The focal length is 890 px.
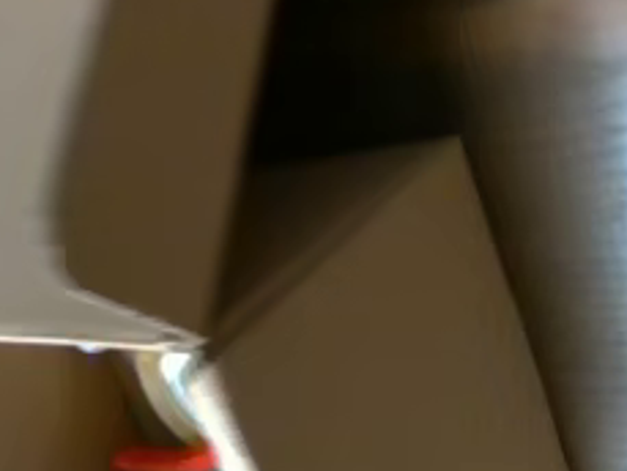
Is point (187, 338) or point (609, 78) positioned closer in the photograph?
point (187, 338)

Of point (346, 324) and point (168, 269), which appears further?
point (346, 324)

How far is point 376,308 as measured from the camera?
183 mm

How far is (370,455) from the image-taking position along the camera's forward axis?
17.7 cm

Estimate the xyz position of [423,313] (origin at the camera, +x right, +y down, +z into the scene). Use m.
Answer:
(0.024, 0.017, 0.195)

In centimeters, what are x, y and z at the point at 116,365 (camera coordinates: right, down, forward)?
(-7.9, 5.2, 35.6)

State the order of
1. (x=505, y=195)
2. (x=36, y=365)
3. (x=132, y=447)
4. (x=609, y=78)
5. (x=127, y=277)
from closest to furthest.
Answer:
(x=127, y=277)
(x=609, y=78)
(x=505, y=195)
(x=36, y=365)
(x=132, y=447)

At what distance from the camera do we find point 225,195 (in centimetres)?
15.0

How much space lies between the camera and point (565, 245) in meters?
0.215

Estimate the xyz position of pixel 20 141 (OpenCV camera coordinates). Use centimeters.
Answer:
(-6.7, -2.1, 19.9)

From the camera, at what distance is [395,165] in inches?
8.14

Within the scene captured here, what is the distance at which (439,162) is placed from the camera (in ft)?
0.677

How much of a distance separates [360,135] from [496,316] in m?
0.058

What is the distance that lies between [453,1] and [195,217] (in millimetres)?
91

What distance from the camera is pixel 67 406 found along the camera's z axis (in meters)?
0.344

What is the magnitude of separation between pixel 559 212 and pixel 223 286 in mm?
88

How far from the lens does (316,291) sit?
16.8cm

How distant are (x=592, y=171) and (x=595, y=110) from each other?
0.048ft

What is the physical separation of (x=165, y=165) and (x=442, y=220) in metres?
0.085

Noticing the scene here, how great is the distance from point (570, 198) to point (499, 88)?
0.030 meters

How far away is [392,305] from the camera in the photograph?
0.615 feet

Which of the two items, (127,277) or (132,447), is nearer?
(127,277)

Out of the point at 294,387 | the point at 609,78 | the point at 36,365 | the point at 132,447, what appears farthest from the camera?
the point at 132,447
